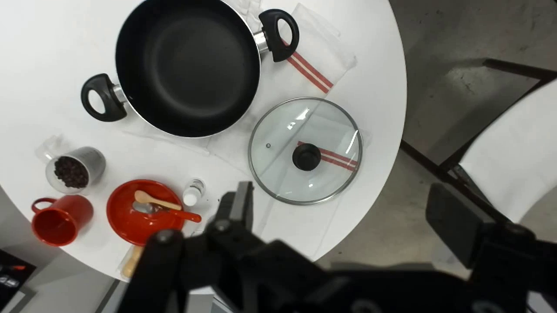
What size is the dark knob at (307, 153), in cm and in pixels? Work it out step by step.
True size: about 6.0 cm
Endpoints: (301, 169), (311, 144)
Size in pixels = sqrt((311 - 301)^2 + (169 - 144)^2) = 27 px
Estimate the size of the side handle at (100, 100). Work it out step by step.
True size: about 7.9 cm
Endpoints: (90, 78), (110, 121)
Size in pixels = sqrt((110 - 90)^2 + (121 - 78)^2) = 47 px
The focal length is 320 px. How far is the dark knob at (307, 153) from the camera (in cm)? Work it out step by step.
Distance from the camera = focal length * true size / size in pixels = 320 * 6.0 / 27 = 71.1 cm
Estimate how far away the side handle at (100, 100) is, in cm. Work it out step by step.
Distance from the camera = focal length * true size / size in pixels = 320 * 7.9 / 47 = 53.8 cm
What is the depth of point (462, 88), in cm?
152.9
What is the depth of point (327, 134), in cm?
69.3
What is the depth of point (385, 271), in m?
0.10
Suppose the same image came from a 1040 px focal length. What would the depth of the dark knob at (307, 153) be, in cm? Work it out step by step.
Distance from the camera = focal length * true size / size in pixels = 1040 * 6.0 / 27 = 231.1 cm
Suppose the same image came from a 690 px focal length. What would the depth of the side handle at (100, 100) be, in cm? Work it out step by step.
Distance from the camera = focal length * true size / size in pixels = 690 * 7.9 / 47 = 116.0 cm
